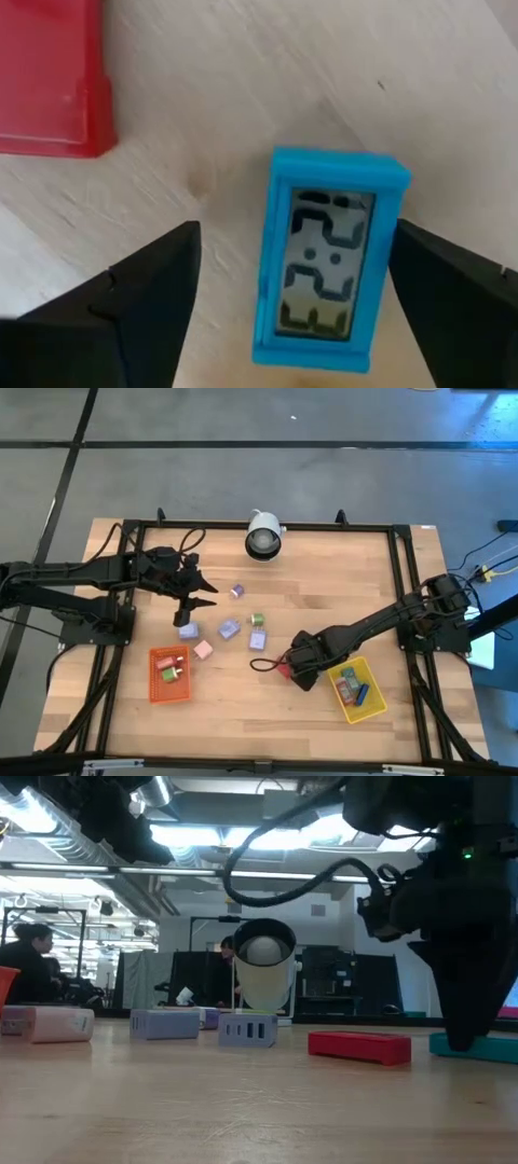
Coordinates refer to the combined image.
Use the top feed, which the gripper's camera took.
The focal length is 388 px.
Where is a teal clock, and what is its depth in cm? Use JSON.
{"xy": [323, 256], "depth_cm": 10.6}
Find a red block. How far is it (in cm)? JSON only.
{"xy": [31, 57], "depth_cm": 8.8}
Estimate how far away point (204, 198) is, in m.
0.11
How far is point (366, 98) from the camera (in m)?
0.10
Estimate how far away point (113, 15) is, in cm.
10.0
